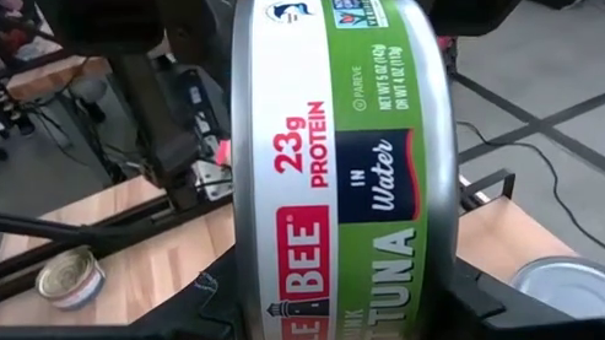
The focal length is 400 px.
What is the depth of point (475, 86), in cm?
234.8
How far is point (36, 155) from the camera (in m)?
2.740
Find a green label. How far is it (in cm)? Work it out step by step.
Pixel: (379, 145)
Edge pixels: (338, 174), (426, 171)
Size in pixels = sqrt((426 - 338)^2 + (174 - 171)^2) = 88 px
Real size ≈ 1.3 cm
Depth = focal length * real size / size in pixels = 400 * 1.3 / 88 = 5.9 cm
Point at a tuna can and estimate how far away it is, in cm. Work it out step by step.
Pixel: (344, 157)
Edge pixels: (234, 178), (456, 169)
Size in pixels = sqrt((456 - 234)^2 + (178 - 169)^2) = 222 px
Real size ≈ 3.3 cm
Depth = focal length * real size / size in pixels = 400 * 3.3 / 222 = 5.9 cm
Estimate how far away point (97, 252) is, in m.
0.644
